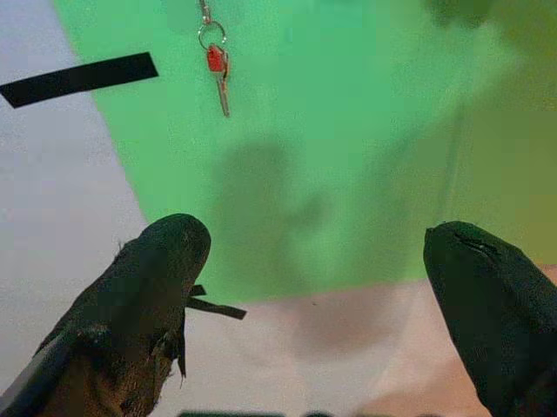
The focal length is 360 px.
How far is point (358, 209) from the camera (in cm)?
34.6
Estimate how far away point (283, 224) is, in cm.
35.4
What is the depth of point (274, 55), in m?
0.258
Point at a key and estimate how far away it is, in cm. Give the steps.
Location: (218, 56)
Endpoints: (215, 44), (227, 116)
Span in the image = √((227 − 215)² + (116 − 44)²) = 73 px
Actual span ≈ 5.4 cm
Distance from the camera = focal length × actual span ÷ span in the image = 360 × 5.4 ÷ 73 = 26.6 cm
